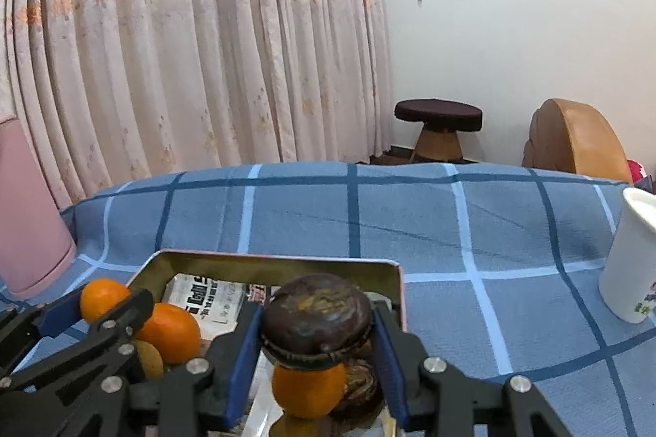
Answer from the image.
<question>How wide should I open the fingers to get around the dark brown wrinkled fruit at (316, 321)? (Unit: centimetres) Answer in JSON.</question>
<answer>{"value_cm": 3.9}</answer>
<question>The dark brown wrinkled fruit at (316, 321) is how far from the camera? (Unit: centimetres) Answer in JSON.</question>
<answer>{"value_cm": 9.7}</answer>
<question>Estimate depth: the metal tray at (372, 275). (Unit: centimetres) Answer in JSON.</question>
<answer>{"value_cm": 20.2}</answer>
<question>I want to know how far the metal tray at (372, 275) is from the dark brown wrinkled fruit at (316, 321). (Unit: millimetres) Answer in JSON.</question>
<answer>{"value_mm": 112}</answer>
